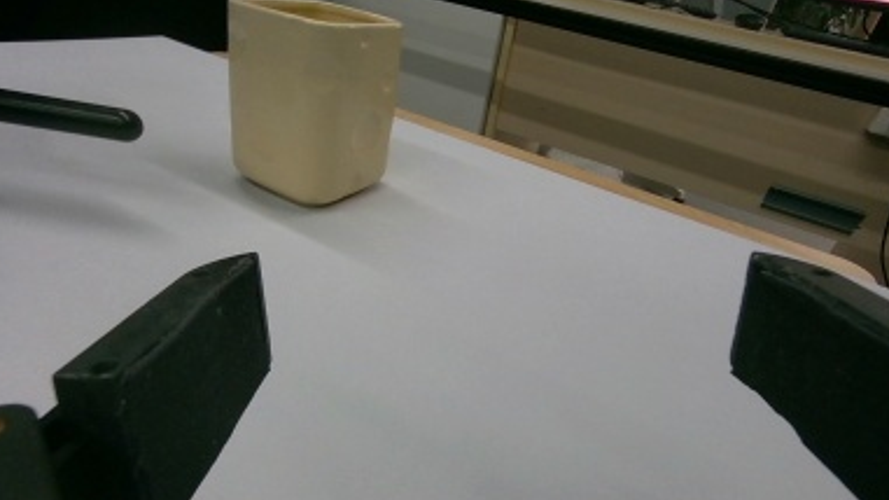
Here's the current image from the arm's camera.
Q1. For a two-finger grasp, how wide is the cup near (313,50), in centimetres? Roughly is fine.
A1. Close to 10 cm.

